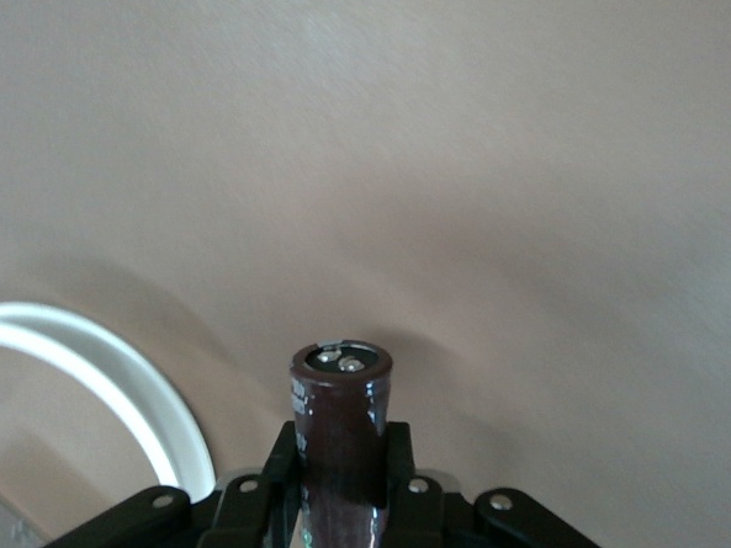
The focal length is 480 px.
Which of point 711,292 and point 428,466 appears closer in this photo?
point 711,292

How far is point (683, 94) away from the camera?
0.453 ft

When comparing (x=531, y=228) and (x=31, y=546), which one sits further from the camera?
(x=31, y=546)

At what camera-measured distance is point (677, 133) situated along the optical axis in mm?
141

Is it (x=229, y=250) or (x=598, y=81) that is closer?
(x=598, y=81)

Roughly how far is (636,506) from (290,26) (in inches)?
8.29

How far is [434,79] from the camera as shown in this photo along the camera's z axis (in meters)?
0.152

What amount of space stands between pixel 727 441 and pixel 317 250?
0.158 metres

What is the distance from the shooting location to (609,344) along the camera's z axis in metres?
0.160

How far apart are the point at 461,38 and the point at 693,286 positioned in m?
0.108

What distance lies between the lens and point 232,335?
19.1cm

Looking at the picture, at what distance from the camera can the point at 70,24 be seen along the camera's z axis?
17.3 centimetres

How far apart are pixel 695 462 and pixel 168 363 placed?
206mm

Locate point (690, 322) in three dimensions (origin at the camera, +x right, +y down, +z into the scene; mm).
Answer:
(107, 16, 153)

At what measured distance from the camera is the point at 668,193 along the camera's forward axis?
14.5 centimetres

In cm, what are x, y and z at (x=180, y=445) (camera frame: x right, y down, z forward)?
(-7.6, 7.0, 19.4)

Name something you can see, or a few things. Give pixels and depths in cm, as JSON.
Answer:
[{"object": "dark-brown cylindrical electrolytic capacitor", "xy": [340, 459], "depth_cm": 12.9}]

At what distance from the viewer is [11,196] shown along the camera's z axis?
0.197m
